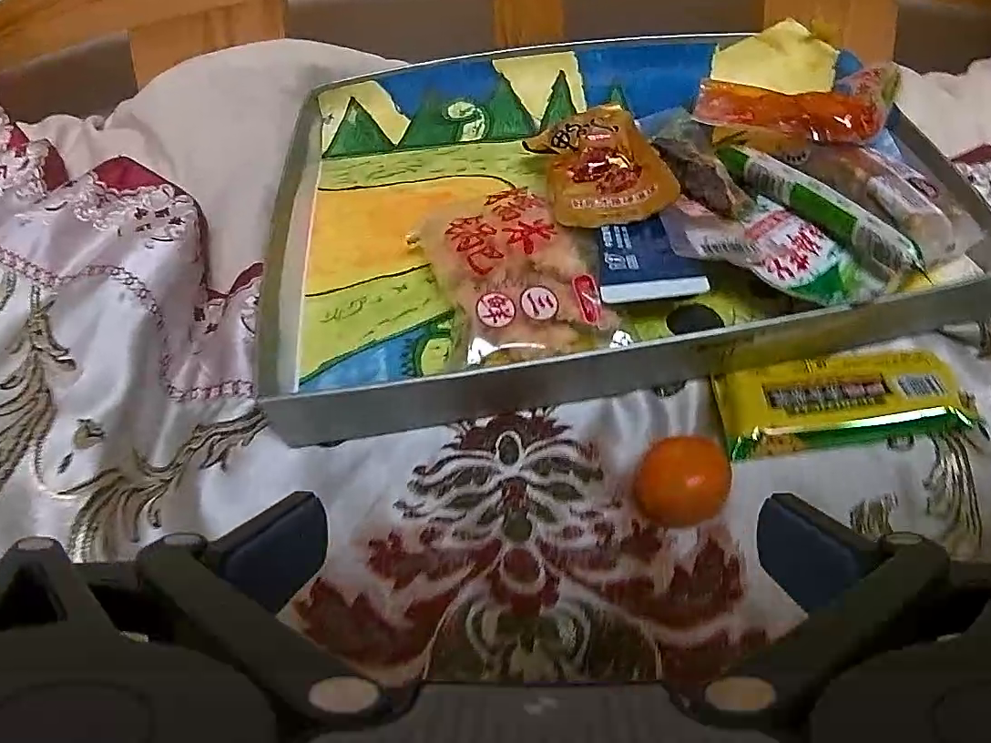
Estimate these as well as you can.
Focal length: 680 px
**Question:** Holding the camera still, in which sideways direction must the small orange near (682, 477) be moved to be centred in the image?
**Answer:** Left

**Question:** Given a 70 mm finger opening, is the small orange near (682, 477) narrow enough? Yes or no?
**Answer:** Yes

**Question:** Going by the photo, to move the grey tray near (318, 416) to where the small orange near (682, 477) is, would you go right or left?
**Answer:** Right

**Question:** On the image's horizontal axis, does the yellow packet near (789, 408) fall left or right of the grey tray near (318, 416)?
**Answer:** Right

